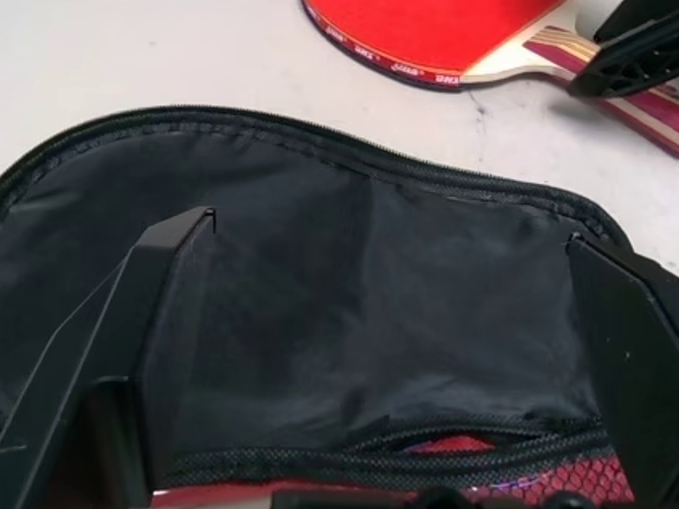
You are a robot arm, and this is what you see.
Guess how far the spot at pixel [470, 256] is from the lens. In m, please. 0.266m
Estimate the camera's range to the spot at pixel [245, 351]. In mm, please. 239mm
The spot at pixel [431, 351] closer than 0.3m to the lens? yes
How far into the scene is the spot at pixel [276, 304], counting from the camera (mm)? 250mm
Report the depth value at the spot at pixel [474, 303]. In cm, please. 25.5cm
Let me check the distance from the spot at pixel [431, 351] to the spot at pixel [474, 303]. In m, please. 0.029m
